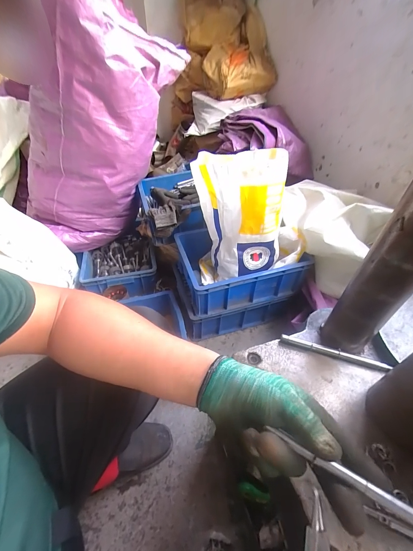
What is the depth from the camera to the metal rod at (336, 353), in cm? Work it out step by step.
Edge pixels: (280, 338), (391, 370)
True size across the view ≈ 18.2 cm
Apparent size = sqrt((391 - 280)^2 + (370 - 338)^2) = 116 px
Focal length ≈ 250 px
Distance = focal length * true size / apparent size = 250 * 18.2 / 116 = 39.2 cm
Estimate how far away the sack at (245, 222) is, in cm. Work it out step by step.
Edge pixels: (241, 152), (241, 276)
True size across the view ≈ 38.4 cm
Apparent size = 276 - 152 = 124 px
Distance = focal length * true size / apparent size = 250 * 38.4 / 124 = 77.4 cm
